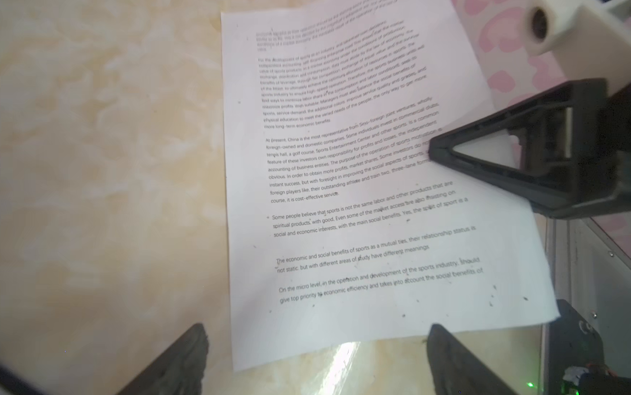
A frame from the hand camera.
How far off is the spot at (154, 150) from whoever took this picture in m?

0.169 metres from the camera.

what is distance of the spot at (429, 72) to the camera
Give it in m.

It's roughly 0.202 metres from the lens.

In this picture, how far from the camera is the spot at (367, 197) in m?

I'd estimate 0.194 metres.

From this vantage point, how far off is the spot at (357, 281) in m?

The spot at (357, 281) sits about 0.179 metres away.

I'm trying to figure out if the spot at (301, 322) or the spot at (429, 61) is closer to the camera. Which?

The spot at (301, 322).

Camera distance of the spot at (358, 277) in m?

It's about 0.179 metres away.

